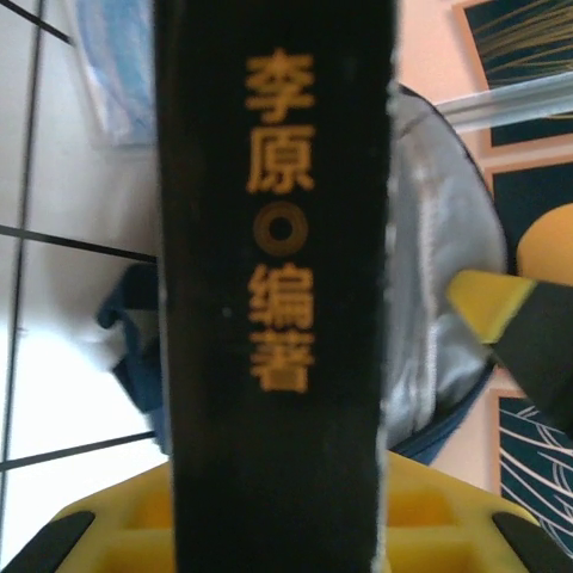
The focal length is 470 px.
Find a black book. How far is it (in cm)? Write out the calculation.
Location: (272, 88)
Edge pixels: (162, 286), (383, 286)
Apparent size = 383 - 162 = 221 px
True size ≈ 2.3 cm
Depth = focal length × true size / apparent size = 470 × 2.3 / 221 = 4.9 cm
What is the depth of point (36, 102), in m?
0.21
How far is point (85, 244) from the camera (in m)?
0.23
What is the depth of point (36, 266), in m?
0.21
